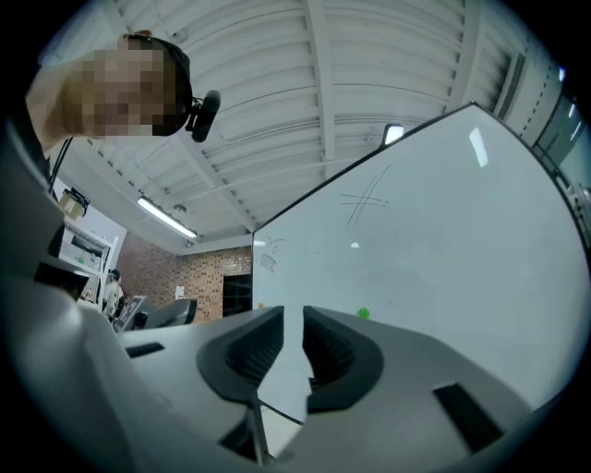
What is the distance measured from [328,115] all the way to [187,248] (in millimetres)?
4213

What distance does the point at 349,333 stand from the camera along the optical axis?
6.4cm

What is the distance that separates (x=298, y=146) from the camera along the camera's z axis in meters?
1.58

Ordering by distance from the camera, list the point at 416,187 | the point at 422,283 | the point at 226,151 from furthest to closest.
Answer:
the point at 226,151 > the point at 416,187 > the point at 422,283

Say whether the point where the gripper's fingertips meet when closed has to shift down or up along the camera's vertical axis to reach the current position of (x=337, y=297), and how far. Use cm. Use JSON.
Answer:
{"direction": "down", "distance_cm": 13.2}

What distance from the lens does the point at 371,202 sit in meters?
0.40

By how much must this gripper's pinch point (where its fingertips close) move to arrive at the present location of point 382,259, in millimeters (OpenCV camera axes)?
(242, 10, 229)

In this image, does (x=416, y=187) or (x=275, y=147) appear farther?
(x=275, y=147)

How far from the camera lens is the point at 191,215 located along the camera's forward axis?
8.366 feet

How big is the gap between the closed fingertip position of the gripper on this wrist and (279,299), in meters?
0.50

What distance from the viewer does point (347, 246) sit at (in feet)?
1.38

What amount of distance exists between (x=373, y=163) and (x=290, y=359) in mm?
781

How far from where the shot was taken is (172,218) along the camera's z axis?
2002 mm

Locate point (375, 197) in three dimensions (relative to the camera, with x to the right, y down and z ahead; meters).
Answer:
(0.251, -0.120, 0.395)

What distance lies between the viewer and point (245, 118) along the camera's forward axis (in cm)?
121.6

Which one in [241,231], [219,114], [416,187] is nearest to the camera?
[416,187]

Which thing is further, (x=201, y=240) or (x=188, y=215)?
(x=201, y=240)

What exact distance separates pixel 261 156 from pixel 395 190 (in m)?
1.76

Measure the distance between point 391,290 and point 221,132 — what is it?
6.614 ft

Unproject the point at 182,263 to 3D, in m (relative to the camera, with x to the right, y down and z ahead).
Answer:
(-3.084, 0.770, 3.192)

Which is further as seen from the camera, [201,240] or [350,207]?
[201,240]

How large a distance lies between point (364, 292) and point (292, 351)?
1.161 feet

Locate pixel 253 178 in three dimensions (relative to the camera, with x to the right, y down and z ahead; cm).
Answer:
(-53.6, -73.7, 169.6)

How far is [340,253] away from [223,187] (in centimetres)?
190.7

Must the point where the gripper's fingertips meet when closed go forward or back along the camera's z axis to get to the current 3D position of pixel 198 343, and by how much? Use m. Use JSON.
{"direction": "back", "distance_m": 0.059}

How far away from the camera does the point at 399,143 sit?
1.199 feet

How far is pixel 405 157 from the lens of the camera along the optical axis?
345 millimetres
